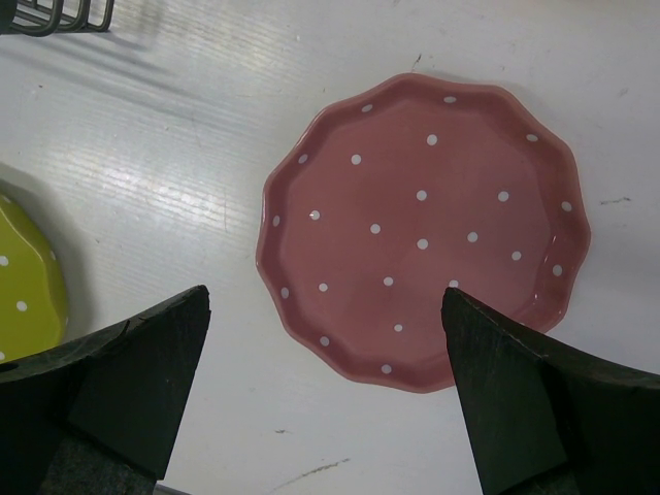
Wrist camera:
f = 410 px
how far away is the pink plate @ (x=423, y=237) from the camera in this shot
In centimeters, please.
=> About 25.6 centimeters
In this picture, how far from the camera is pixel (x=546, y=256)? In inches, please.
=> About 9.9 inches
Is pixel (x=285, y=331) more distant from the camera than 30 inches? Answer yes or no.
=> No
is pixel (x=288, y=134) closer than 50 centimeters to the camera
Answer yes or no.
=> Yes
